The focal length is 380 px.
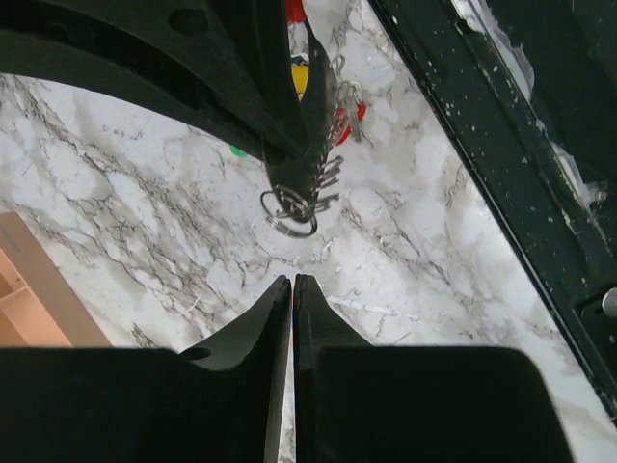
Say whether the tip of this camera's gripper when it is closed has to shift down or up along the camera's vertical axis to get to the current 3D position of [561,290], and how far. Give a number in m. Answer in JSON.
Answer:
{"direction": "down", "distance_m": 0.033}

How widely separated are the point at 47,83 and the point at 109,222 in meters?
0.15

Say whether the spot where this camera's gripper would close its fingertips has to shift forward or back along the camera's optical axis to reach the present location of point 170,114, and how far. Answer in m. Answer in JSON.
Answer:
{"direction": "back", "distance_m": 0.035}

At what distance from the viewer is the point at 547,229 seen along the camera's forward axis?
34.3 centimetres

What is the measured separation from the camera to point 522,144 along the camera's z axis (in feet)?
1.09

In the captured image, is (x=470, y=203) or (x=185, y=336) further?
(x=185, y=336)

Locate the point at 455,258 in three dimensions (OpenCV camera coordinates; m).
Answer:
(0.136, 0.020, 0.358)

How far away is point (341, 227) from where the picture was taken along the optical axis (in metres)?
0.36

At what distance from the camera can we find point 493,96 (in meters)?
0.33

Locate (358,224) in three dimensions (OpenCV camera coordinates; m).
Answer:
(0.044, -0.012, 0.362)

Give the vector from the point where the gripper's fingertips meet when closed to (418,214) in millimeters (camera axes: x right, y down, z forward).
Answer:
(107, -39, 205)

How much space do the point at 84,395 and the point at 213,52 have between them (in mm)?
84

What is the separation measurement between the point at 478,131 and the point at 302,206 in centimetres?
24.8

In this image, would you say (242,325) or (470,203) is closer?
(242,325)

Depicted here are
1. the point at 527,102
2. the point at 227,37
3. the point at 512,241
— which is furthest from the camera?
the point at 512,241

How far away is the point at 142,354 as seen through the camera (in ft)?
0.11

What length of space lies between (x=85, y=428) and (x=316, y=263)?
1.135 ft

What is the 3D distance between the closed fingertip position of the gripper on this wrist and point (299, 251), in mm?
225

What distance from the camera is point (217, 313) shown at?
1.303 feet

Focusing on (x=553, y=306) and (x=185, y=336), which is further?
(x=185, y=336)

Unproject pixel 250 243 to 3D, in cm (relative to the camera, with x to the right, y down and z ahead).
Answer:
(-6.2, 0.7, 37.9)

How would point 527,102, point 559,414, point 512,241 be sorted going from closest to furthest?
point 527,102, point 512,241, point 559,414

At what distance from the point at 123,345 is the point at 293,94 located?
1.266 ft

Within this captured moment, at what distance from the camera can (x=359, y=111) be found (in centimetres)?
34.1

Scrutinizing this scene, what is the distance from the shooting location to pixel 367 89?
13.31 inches

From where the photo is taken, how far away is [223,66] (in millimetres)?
97

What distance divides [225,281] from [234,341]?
0.32 meters
